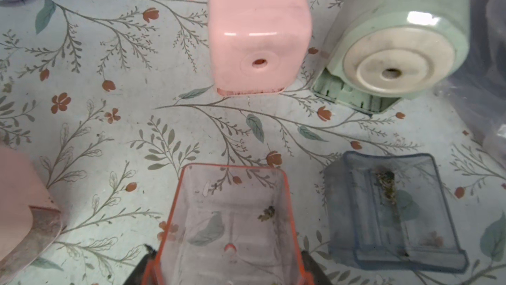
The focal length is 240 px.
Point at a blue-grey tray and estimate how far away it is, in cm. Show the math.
Pixel: (392, 210)
Opposite edges: (395, 269), (397, 156)
Span in pixels = sqrt((397 - 395)^2 + (269 - 156)^2) = 113 px
True span: about 7.2 cm
Depth = focal length * true span / span in pixels = 240 * 7.2 / 113 = 15.3 cm
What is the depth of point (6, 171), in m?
0.132
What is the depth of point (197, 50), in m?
0.206
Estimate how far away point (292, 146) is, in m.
0.178
